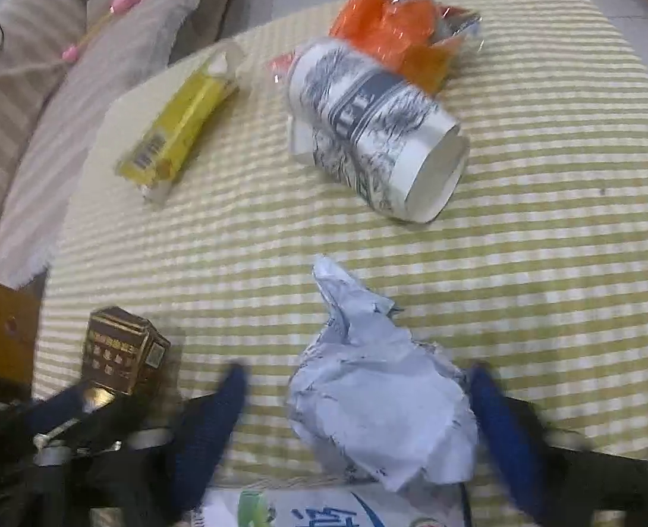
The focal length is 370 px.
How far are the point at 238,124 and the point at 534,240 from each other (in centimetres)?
21.5

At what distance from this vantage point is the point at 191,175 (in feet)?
0.83

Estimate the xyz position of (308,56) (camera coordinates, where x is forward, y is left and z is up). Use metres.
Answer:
(0.153, 0.009, 0.098)

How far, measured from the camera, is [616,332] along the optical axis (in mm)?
119

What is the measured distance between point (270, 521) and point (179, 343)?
0.413 feet

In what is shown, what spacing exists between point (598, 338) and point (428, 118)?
0.389 ft

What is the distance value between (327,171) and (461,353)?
0.377ft

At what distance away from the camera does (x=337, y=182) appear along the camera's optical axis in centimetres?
20.1

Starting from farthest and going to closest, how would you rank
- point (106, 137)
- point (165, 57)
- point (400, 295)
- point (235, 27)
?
point (235, 27) → point (165, 57) → point (106, 137) → point (400, 295)

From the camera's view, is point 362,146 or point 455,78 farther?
point 455,78

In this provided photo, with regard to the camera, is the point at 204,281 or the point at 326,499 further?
the point at 204,281

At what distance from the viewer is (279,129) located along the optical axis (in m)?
0.24

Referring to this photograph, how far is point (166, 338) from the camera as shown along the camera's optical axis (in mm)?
211

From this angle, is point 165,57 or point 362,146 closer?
point 362,146

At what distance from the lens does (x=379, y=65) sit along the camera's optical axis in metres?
0.15

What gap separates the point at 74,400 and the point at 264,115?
229 millimetres

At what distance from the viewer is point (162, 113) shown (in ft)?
0.79

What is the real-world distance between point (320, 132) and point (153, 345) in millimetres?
139

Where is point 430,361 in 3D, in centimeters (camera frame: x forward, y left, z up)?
(10.1, -3.1, -2.9)

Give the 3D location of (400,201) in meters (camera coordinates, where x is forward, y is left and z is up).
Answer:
(0.148, -0.032, 0.026)

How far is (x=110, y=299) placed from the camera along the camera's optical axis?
24.5 cm

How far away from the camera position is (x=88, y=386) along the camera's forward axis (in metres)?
0.17

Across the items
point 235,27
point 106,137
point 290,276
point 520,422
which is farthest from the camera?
point 235,27
